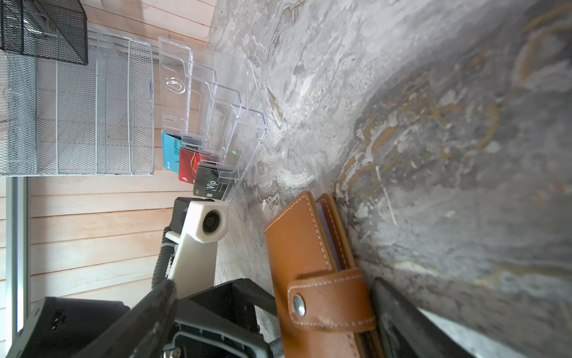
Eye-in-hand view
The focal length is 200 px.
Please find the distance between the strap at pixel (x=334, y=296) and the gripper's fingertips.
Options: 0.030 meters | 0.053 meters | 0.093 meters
0.030 meters
